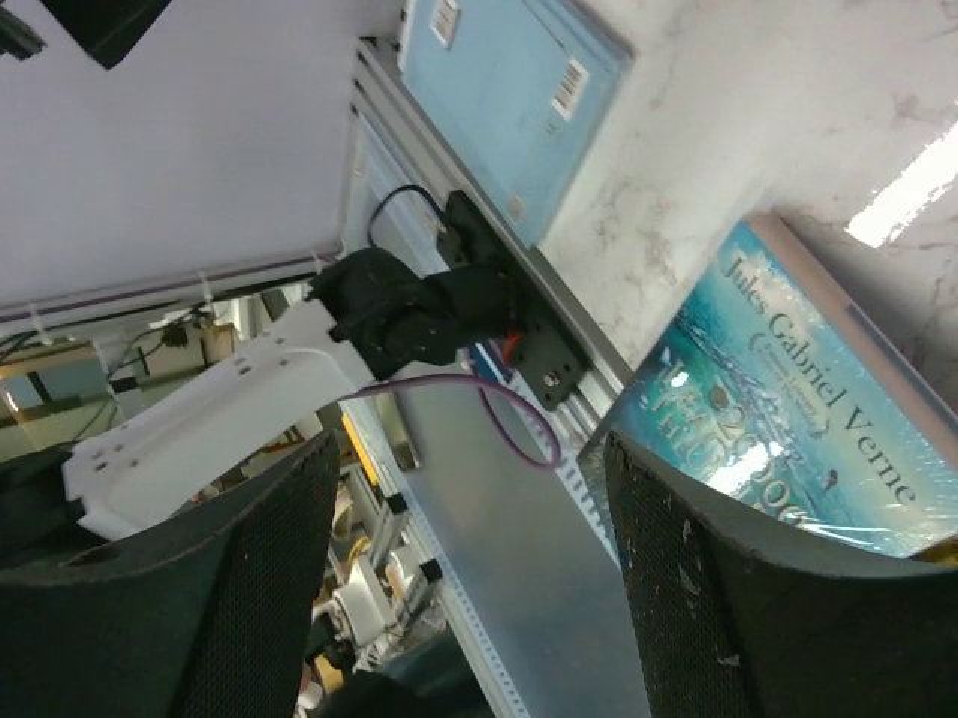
Do you know how far the fingertips are from the light blue book at [770, 392] (cm)?
17.3 centimeters

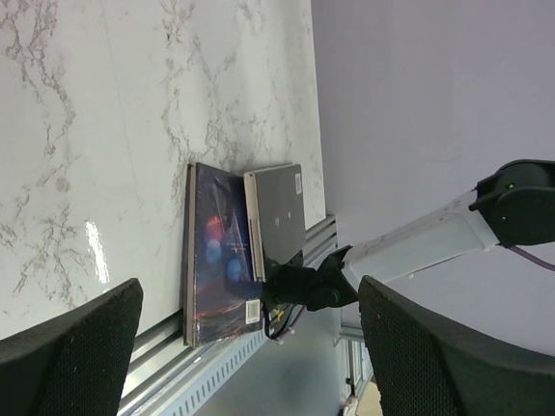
Do you know how far the fingertips are from the dark book at [221, 287] (cm)?
33.4 centimeters

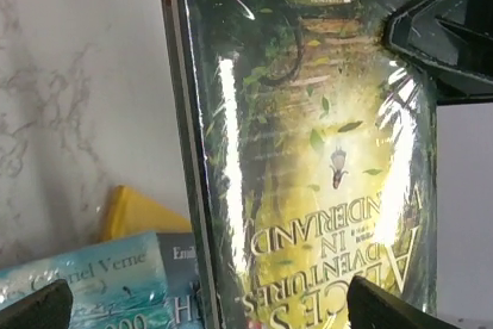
Do you know how far the fingertips are from the yellow book at [133, 212] (cm)?
29.7 centimeters

